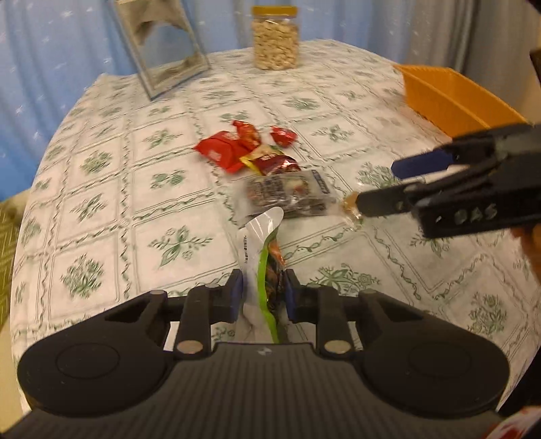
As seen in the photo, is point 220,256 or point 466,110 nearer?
point 220,256

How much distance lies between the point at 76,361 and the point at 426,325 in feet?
0.33

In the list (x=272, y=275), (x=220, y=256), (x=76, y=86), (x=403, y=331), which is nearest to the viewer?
(x=403, y=331)

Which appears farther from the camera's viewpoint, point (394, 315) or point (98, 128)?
point (98, 128)

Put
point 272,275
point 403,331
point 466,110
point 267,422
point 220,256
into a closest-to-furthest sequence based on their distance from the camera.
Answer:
point 267,422 → point 403,331 → point 272,275 → point 220,256 → point 466,110

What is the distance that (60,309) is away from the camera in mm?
155

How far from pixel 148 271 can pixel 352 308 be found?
0.16 m

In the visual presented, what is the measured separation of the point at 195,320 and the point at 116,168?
26.9 centimetres

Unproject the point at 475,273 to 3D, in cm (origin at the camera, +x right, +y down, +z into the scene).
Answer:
(18.7, 5.3, 16.0)

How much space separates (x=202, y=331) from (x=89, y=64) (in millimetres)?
797

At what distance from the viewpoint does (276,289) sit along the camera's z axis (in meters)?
0.14

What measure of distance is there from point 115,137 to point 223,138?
0.19m

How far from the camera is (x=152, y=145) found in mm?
294

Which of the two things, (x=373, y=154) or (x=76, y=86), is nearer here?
(x=373, y=154)

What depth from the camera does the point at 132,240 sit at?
20.2 cm

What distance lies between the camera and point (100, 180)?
0.26 m

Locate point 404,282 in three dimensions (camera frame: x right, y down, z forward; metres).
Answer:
(0.107, 0.052, 0.166)

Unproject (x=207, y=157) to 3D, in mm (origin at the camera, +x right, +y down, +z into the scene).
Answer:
(-60, -60, 262)

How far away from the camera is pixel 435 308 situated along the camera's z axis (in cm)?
14.9

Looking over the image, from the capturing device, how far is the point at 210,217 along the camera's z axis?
216mm

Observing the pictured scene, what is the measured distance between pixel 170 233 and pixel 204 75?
0.39 metres

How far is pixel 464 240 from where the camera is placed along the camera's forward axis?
0.600ft

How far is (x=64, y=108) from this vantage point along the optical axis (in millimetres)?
555
